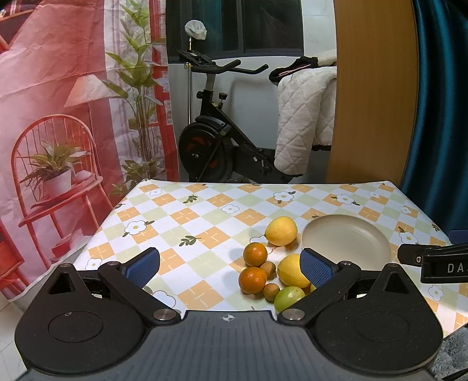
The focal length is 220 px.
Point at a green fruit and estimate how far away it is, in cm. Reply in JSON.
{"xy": [291, 294], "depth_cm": 27.1}
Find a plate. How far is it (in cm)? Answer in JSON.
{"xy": [340, 237], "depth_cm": 41.6}
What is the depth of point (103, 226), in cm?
48.8
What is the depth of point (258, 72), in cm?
122.6
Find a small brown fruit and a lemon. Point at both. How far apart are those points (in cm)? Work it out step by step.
Small brown fruit: at (272, 289), depth: about 30.4 cm
Lemon: at (281, 230), depth: about 39.8 cm
Offset across the image: about 8.3 cm
Depth offset = 39.8 - 30.4 = 9.4 cm
Total distance = sqrt(offset across the image^2 + depth offset^2) = sqrt(8.3^2 + 9.4^2) = 12.5 cm
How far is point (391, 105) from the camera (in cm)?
54.0
